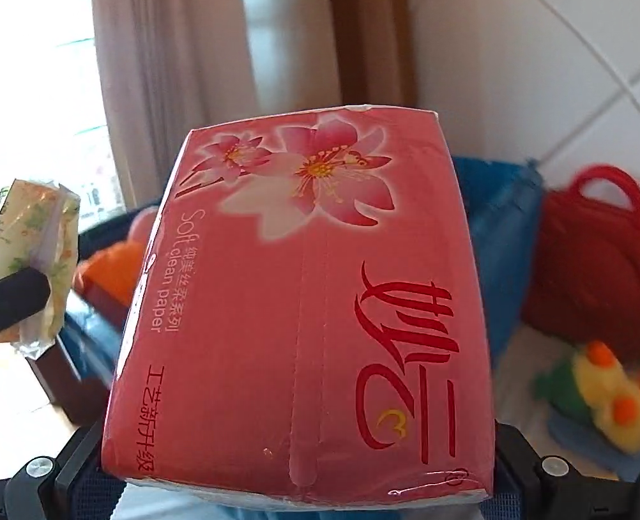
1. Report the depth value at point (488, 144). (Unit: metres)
0.718
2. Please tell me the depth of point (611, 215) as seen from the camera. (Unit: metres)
0.485
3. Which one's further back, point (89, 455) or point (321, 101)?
point (321, 101)
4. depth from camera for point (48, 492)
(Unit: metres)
0.058
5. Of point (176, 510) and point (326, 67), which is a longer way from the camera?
point (326, 67)
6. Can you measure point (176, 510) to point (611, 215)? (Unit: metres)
0.735
